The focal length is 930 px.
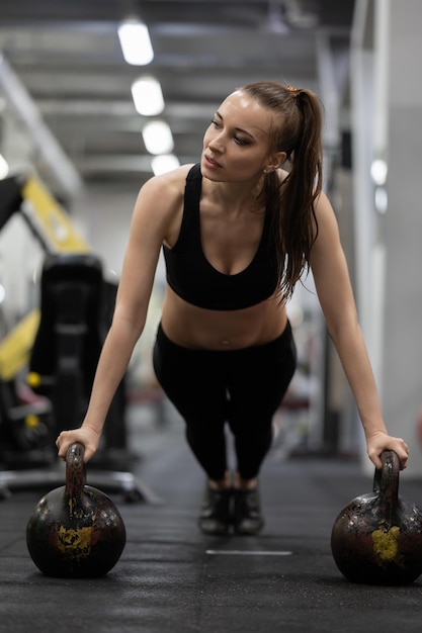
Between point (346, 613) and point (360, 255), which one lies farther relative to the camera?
point (360, 255)

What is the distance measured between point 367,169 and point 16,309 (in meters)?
3.93

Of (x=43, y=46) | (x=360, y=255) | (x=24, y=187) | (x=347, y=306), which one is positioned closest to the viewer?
(x=347, y=306)

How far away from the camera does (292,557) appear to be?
224 centimetres

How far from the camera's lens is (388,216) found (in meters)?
5.18

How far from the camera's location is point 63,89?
1188 centimetres

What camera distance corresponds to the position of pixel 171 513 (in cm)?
335

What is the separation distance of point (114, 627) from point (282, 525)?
168cm

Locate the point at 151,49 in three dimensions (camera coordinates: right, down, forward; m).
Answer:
(-0.60, -2.70, 9.43)

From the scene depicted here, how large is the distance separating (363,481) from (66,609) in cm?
368

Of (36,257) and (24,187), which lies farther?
(36,257)

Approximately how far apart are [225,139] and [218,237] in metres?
0.28

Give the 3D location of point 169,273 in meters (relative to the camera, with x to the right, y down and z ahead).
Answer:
(-0.10, -0.10, 2.23)

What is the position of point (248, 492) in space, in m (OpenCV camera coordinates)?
(0.11, 0.52, 2.74)

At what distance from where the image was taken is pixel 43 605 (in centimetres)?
153

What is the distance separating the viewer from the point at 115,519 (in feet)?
6.05

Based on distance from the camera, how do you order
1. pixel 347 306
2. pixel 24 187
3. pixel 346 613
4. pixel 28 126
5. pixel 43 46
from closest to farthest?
1. pixel 346 613
2. pixel 347 306
3. pixel 24 187
4. pixel 43 46
5. pixel 28 126

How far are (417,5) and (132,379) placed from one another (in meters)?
10.9

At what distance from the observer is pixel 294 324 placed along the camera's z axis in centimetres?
1170

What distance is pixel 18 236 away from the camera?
12.8 metres

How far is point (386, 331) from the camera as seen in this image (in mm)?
5176

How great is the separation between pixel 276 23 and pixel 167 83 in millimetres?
3838

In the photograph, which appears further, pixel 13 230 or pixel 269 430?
pixel 13 230
